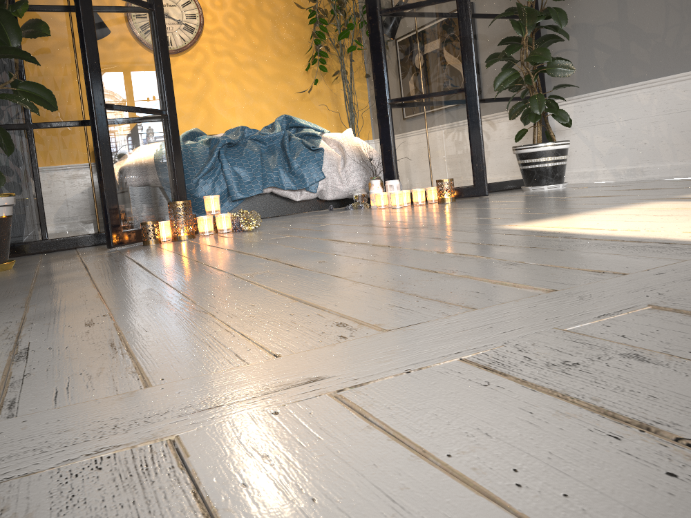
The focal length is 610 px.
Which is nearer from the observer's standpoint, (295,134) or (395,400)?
(395,400)

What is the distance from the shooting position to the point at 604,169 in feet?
13.2

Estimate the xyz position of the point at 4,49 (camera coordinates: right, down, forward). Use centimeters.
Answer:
(-133, -82, 234)

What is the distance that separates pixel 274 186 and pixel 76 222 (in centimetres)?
128

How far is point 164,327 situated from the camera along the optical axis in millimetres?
1036

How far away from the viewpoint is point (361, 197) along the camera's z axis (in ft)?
13.1

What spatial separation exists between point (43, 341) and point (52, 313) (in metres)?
0.29

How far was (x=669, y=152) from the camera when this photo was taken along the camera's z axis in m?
3.59

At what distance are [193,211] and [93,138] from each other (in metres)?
1.14

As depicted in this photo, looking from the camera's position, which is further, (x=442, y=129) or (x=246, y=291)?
(x=442, y=129)

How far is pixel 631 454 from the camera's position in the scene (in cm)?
44

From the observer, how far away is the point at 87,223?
314 cm

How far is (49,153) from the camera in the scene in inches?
120

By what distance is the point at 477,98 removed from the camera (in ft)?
11.8

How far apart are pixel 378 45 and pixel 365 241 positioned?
218 centimetres

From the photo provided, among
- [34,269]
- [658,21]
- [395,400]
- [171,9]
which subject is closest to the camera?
[395,400]

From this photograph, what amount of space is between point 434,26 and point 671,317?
3.22 m

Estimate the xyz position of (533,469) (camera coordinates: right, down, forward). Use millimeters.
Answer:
(131, 146, 437)

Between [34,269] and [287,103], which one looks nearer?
[34,269]

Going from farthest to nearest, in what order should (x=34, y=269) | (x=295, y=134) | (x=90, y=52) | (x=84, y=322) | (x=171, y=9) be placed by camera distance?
(x=171, y=9), (x=295, y=134), (x=90, y=52), (x=34, y=269), (x=84, y=322)

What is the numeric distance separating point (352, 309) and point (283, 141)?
10.7 feet

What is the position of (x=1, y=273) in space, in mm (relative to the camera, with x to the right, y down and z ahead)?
(-1282, 52, 2288)

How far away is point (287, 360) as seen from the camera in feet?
2.50
